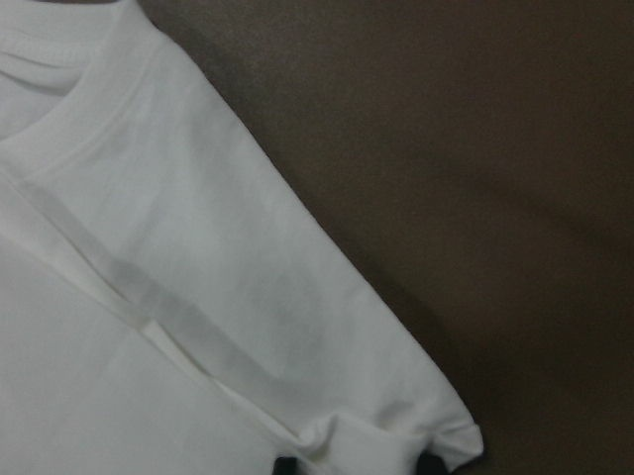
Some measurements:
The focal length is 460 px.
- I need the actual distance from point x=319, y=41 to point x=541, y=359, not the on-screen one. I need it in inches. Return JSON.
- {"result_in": 5.3}
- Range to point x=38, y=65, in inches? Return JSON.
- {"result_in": 7.5}
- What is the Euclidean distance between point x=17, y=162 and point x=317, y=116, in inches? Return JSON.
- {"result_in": 5.1}
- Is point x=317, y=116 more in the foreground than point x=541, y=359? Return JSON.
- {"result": false}
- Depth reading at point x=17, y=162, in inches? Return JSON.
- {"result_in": 7.6}
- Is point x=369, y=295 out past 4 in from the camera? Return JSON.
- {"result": true}
